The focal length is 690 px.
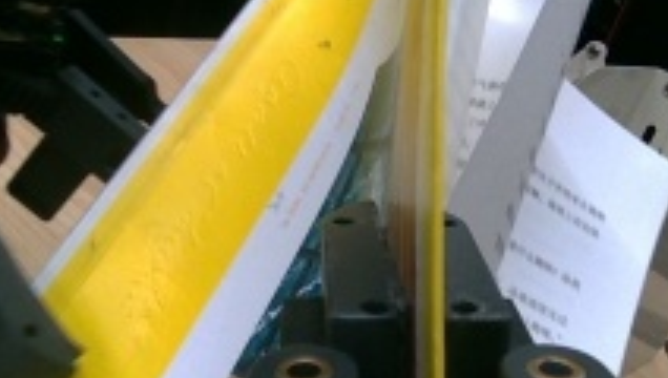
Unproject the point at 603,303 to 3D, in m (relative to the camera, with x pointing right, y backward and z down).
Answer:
(0.075, -0.190, 0.032)

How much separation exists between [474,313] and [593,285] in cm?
12.7

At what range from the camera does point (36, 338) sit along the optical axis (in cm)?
13.4

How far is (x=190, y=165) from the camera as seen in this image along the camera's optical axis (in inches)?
6.10

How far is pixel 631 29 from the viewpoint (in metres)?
2.093

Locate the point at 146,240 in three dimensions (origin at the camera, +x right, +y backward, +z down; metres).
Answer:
(-0.042, -0.152, 0.012)

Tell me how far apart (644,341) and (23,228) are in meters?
0.342

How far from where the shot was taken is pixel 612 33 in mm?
2149

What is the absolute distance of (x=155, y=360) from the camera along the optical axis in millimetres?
144

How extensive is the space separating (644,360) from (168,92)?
409mm

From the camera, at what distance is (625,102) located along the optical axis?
412 millimetres

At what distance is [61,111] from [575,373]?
171mm

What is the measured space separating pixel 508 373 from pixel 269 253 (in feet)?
0.281

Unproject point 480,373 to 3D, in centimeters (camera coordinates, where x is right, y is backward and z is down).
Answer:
(1.6, -7.5, 2.0)

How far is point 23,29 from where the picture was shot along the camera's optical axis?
19.2cm

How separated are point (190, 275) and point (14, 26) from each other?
0.309 feet

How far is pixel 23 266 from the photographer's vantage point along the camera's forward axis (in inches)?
13.08

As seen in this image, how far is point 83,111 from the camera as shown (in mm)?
198
